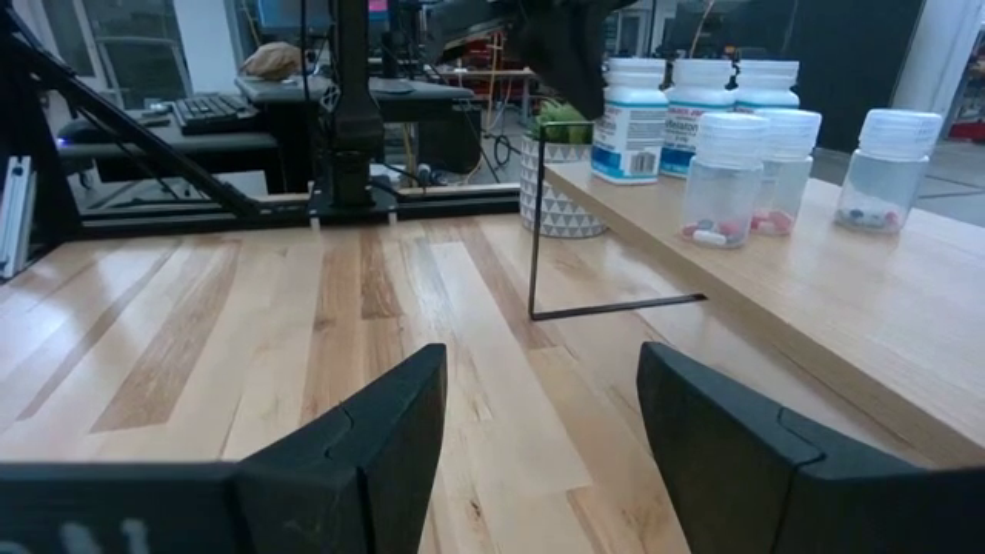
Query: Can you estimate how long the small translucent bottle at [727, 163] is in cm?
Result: 6.2
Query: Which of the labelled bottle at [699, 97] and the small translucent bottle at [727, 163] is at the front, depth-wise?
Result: small translucent bottle
